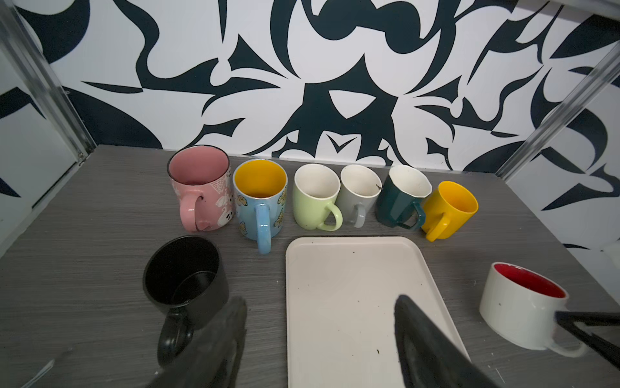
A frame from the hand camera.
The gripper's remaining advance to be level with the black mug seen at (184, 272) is 16.8cm.
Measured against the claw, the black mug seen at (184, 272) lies left.
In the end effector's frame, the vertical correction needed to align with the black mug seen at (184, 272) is 15.7cm down.
